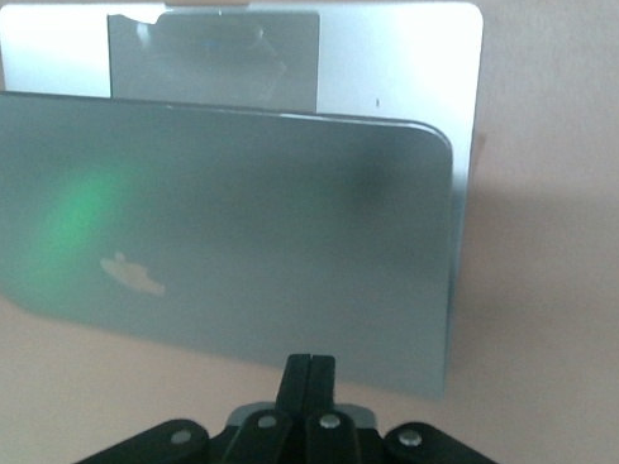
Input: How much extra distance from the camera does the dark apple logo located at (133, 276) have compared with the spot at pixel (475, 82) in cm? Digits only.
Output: 8.9
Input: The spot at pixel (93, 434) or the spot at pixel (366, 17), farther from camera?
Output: spot at pixel (93, 434)
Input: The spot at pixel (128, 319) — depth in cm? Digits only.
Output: 34.1
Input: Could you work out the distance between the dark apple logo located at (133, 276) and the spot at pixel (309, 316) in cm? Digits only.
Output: 11.7
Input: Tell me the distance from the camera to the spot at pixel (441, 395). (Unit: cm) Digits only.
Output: 27.4
